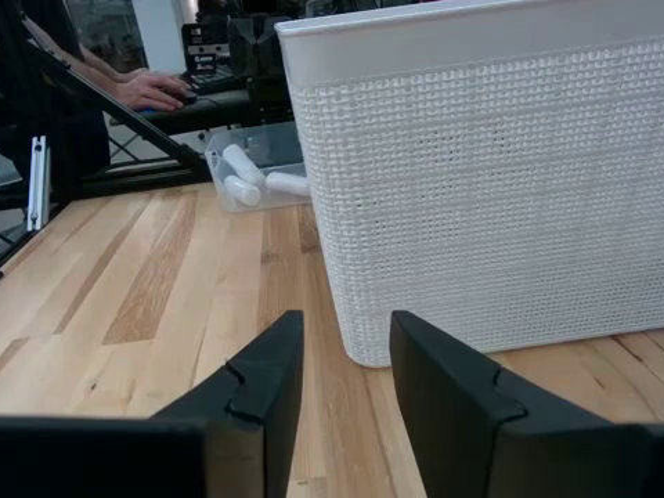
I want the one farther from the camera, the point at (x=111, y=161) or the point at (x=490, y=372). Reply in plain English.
As for the point at (x=111, y=161) and the point at (x=490, y=372), the farther away is the point at (x=111, y=161).

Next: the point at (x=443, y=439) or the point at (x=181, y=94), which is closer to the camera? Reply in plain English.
Of the point at (x=443, y=439) and the point at (x=181, y=94), the one in front from the camera's view is the point at (x=443, y=439).

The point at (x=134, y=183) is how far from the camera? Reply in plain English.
The picture puts the point at (x=134, y=183) at a depth of 721 millimeters.

